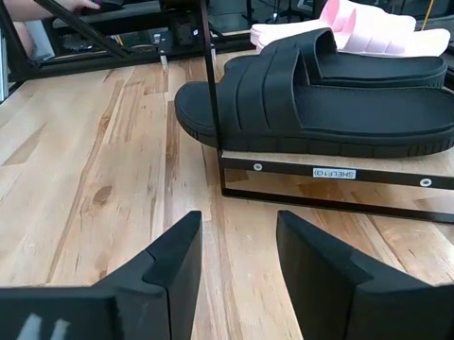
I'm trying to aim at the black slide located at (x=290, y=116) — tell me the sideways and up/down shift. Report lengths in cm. right by 5.2; up by 1.1
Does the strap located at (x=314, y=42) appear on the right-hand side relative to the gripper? yes
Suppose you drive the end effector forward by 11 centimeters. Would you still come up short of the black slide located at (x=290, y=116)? yes
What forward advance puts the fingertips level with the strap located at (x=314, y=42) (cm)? 25.4
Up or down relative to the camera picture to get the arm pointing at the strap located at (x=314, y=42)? up
